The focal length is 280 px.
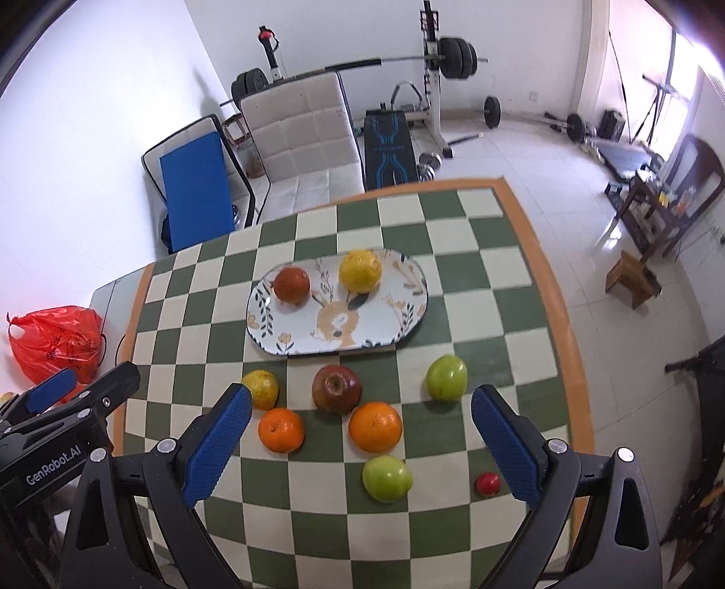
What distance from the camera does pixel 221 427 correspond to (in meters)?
0.084

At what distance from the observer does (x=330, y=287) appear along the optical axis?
0.440 m

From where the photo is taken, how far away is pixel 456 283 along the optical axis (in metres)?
0.416

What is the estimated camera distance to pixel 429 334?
0.388m

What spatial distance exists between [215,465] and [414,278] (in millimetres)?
369

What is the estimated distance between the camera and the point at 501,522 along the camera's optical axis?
25.2 centimetres

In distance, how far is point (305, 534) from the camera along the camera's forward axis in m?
0.286

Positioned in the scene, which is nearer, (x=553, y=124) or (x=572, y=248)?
(x=572, y=248)

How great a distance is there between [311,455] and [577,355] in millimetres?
417

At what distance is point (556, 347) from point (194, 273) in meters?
0.690

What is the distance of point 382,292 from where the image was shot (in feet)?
1.379

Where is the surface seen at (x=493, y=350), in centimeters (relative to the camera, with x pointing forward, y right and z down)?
(36.0, 18.9, 6.1)

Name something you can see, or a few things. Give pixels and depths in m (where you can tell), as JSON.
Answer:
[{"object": "wooden stool", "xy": [632, 278]}, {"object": "yellowish citrus", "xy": [260, 389], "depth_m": 0.340}, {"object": "oval patterned plate", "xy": [398, 317], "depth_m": 0.397}, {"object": "red apple", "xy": [337, 389], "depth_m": 0.322}, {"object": "small red tomato", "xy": [487, 482], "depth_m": 0.267}, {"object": "yellow citrus", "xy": [361, 271], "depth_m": 0.380}]

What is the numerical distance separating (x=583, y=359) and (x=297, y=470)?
125.4 cm

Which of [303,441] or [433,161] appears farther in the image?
[433,161]

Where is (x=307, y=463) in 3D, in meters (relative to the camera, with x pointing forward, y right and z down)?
(0.335, -0.072, 0.213)

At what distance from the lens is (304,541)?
28.1 cm

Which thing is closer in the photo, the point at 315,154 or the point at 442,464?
the point at 442,464
